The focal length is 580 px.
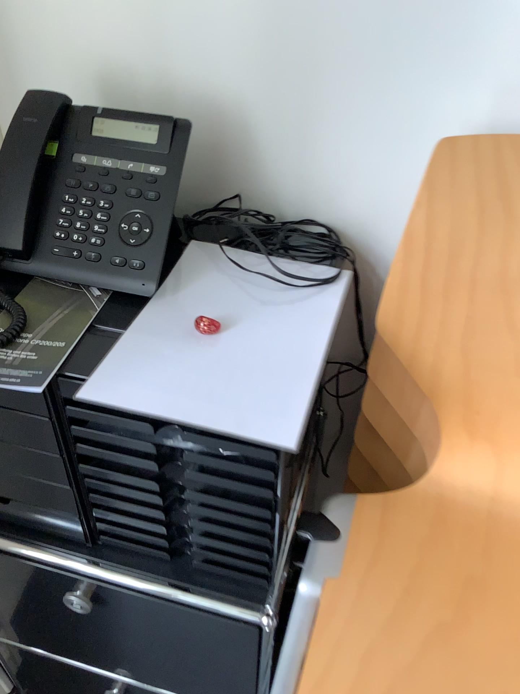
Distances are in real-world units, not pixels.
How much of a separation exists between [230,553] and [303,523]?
11cm

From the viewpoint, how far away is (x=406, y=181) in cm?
71

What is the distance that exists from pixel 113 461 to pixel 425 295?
16.1 inches

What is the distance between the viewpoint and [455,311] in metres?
0.66

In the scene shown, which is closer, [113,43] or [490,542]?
[490,542]

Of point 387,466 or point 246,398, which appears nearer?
point 246,398

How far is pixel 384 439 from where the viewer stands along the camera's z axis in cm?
84

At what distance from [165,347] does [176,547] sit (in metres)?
0.30

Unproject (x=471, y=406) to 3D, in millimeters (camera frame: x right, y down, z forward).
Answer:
(262, 83, 711)

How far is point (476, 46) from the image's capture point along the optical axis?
0.60m

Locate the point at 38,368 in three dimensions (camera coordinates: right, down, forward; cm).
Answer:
(-22, 3, 56)

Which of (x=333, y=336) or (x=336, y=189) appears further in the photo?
(x=333, y=336)

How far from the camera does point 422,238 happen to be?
63cm

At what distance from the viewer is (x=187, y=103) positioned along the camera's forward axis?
0.76m

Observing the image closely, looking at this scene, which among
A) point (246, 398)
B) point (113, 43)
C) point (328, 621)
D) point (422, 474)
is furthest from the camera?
point (422, 474)

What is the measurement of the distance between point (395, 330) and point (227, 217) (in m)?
0.26

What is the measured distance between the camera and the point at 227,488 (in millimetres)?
630

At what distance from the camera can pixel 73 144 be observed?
0.67 m

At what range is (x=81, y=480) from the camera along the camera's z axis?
688 mm

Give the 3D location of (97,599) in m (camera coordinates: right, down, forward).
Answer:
(-0.22, 0.36, 0.79)

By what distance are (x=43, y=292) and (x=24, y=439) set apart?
175 millimetres

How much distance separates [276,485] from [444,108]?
63 cm

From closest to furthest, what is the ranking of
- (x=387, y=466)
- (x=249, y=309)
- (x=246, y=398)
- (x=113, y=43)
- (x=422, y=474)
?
1. (x=246, y=398)
2. (x=249, y=309)
3. (x=113, y=43)
4. (x=422, y=474)
5. (x=387, y=466)
